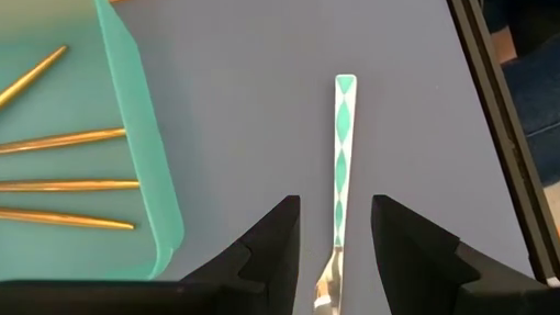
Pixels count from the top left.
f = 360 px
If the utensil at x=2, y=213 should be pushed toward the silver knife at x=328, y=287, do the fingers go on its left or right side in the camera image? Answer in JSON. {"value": "left"}
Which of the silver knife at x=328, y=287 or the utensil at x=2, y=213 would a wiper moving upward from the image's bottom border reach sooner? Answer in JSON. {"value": "the silver knife"}
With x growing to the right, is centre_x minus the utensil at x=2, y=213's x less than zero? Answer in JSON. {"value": "no"}
